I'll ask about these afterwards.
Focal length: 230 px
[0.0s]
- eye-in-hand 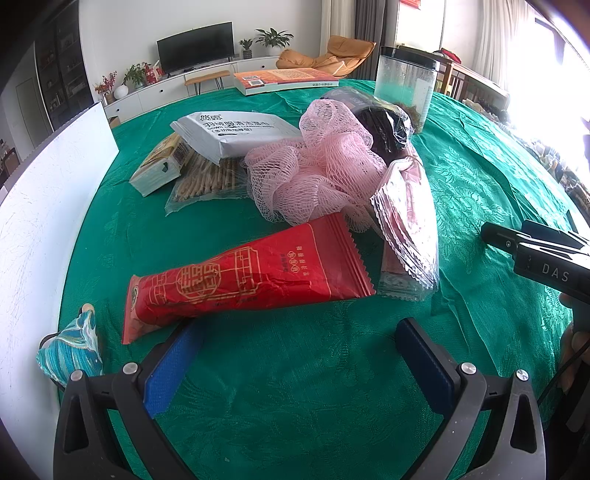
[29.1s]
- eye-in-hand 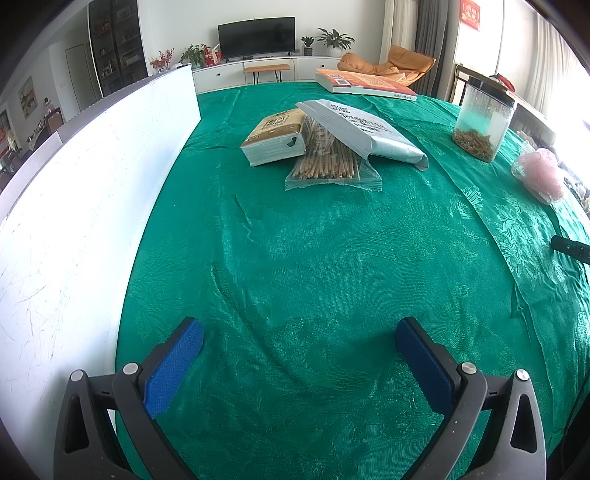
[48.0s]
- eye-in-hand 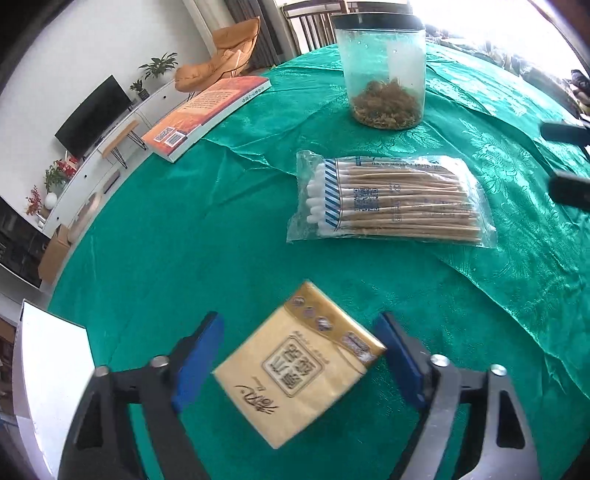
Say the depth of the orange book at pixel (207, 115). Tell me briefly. Looks like 26.7cm.
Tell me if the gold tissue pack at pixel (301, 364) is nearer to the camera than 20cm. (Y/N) Y
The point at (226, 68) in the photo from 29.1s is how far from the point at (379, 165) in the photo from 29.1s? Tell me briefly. About 273.9cm apart.
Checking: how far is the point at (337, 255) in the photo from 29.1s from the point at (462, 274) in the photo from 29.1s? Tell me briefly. About 9.3cm apart.
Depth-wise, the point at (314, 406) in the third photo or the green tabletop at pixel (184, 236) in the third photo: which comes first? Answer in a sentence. That would be the point at (314, 406) in the third photo.
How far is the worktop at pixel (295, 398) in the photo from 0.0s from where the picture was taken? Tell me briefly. 9.1cm or so.
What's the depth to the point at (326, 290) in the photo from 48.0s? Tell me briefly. 13.4cm or so.
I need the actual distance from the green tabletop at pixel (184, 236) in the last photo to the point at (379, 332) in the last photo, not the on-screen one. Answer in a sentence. That's roughly 17.5cm.
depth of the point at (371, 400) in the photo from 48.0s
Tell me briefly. Around 9.9cm.
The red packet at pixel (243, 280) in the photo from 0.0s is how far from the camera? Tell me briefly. Approximately 8.7cm.
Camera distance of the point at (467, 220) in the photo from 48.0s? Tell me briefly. Estimated at 12.0cm.
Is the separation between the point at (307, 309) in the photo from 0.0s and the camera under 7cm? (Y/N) N
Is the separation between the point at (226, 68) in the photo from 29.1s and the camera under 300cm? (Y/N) Y
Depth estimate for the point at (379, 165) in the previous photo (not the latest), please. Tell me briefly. Estimated at 20.2cm.
